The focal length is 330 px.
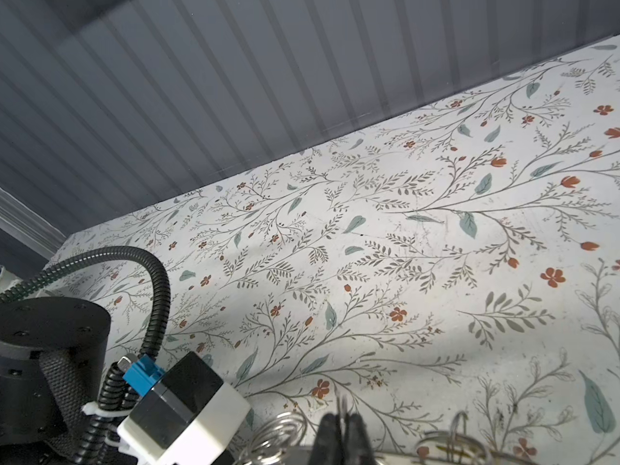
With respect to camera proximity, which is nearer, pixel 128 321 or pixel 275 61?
pixel 128 321

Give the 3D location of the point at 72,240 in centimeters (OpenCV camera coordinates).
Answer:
(-52.7, 1.9, 79.4)

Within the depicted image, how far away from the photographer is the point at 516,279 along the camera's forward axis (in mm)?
253

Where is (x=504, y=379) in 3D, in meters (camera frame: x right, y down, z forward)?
(0.137, 0.097, 0.213)

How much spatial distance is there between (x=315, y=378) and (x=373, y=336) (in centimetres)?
6.1

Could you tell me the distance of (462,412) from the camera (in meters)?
0.213

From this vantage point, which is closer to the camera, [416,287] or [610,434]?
[610,434]

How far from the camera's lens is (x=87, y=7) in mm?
508

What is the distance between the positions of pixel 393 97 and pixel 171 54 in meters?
0.349

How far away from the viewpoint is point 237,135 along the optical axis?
24.14 inches

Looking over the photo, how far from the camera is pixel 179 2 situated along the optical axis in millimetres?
484

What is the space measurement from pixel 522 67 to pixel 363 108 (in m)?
0.244

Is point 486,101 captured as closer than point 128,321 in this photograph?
Yes

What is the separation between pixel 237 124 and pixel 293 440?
0.490 m

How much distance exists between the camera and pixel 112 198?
0.758 meters

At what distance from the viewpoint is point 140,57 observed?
1.787 feet

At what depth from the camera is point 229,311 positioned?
39.5 cm

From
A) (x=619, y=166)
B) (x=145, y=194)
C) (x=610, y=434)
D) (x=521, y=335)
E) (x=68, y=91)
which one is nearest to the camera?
(x=610, y=434)

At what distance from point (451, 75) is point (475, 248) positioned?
317 mm

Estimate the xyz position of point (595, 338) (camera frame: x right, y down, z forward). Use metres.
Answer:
(0.196, 0.068, 0.201)

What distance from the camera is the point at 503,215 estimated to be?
0.982ft

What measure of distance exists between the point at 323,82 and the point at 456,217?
1.042 ft

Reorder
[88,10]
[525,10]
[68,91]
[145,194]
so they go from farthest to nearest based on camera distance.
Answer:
[145,194]
[68,91]
[88,10]
[525,10]
